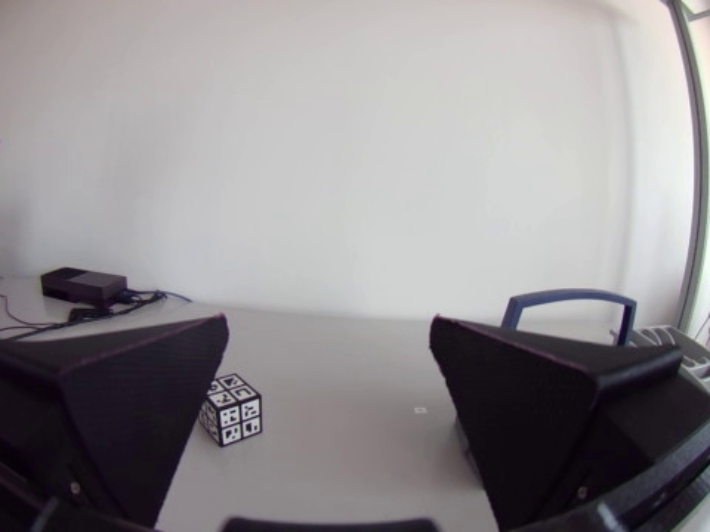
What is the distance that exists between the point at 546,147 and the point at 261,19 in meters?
0.824

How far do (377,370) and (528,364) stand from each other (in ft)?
1.747

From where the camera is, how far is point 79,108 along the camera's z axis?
0.648 meters

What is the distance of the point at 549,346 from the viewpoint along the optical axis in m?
0.066

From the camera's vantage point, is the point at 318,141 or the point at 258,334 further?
the point at 318,141

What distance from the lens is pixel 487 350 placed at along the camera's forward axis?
8.2 cm

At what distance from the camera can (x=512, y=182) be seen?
786 mm

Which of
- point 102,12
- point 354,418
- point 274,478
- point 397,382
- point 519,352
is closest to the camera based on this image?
point 519,352

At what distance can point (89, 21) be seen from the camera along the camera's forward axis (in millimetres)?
576

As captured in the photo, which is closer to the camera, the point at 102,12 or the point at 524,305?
the point at 524,305

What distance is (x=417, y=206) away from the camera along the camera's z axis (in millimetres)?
782

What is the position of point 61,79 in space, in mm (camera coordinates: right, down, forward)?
(-909, -569, 613)

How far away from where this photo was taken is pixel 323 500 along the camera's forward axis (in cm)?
27.8

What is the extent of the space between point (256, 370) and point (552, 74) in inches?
41.15

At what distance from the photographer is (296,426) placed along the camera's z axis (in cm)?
39.7

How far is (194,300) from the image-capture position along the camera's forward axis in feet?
2.606

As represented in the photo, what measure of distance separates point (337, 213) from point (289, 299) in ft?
0.791

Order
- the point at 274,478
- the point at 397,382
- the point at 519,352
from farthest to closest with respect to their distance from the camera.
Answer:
the point at 397,382 → the point at 274,478 → the point at 519,352

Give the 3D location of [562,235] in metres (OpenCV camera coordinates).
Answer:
(0.599, -0.075, 0.829)

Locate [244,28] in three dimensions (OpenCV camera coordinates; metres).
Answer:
(-0.267, -0.591, 0.651)

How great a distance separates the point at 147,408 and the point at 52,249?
3.676 ft

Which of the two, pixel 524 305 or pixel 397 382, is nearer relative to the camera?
pixel 524 305

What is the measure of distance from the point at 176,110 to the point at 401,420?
0.826m
